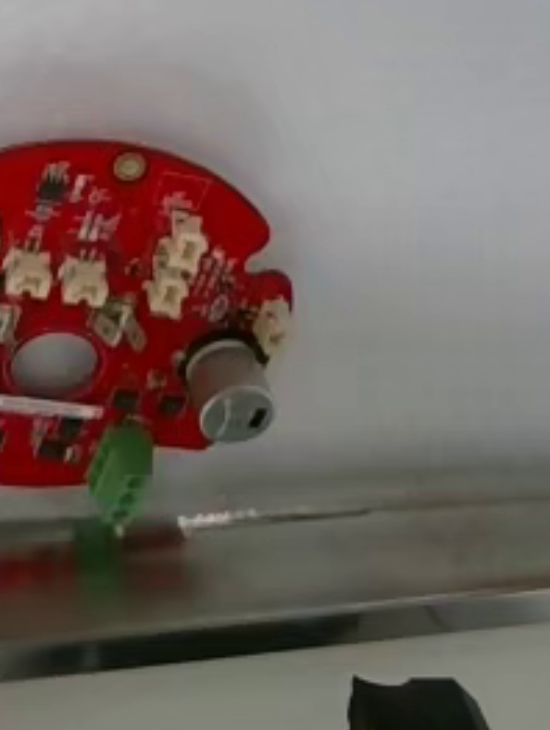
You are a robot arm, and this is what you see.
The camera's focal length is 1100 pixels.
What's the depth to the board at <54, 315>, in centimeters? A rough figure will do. Around 22cm.
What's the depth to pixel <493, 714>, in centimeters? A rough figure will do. Around 35cm.
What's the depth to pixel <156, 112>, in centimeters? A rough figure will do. Around 21cm.
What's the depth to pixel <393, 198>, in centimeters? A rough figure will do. Around 24cm.
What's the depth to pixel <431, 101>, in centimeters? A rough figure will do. Around 23cm.
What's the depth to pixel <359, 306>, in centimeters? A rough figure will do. Around 25cm.
